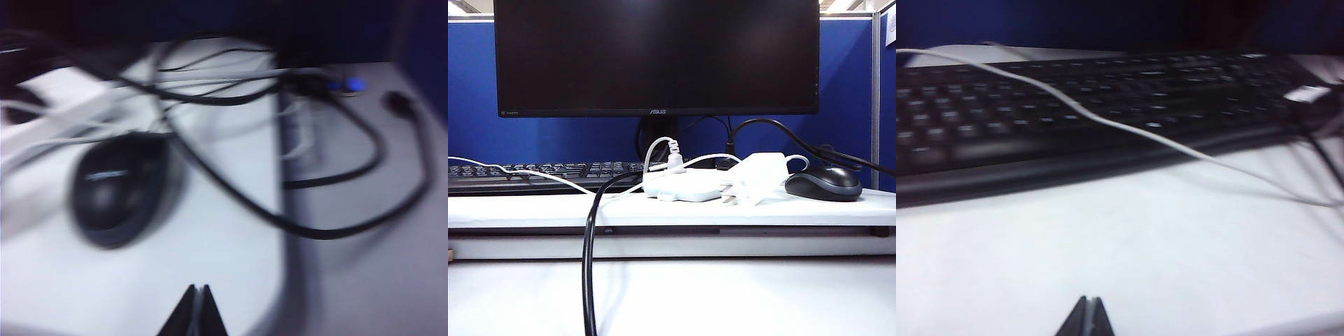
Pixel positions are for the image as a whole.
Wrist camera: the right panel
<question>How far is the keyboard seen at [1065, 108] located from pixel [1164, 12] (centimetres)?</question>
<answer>30.6 centimetres or so.</answer>
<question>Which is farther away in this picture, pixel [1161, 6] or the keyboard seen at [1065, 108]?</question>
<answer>It's pixel [1161, 6].</answer>
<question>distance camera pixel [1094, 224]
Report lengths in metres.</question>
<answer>0.213 metres.</answer>
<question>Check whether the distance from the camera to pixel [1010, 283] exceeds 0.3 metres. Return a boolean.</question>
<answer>false</answer>
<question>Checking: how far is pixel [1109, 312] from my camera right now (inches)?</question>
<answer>It's about 6.6 inches away.</answer>
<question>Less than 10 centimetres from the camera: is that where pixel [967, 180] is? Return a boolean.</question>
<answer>false</answer>
